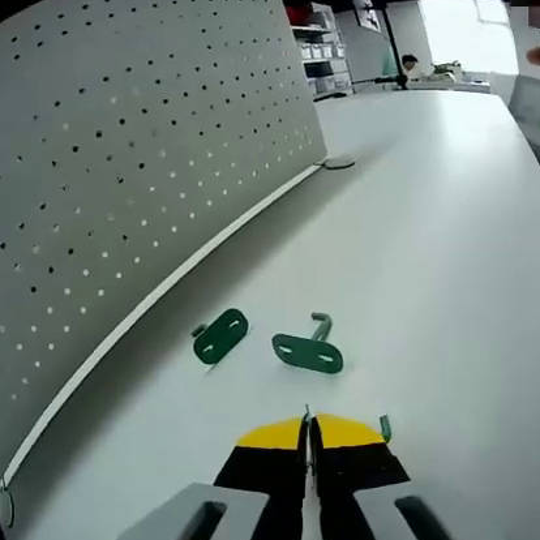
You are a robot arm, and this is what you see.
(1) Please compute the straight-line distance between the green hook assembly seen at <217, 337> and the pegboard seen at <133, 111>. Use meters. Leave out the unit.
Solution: 0.225
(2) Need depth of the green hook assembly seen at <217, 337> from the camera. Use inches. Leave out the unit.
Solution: 7.2
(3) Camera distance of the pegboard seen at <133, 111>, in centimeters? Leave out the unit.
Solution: 18.4
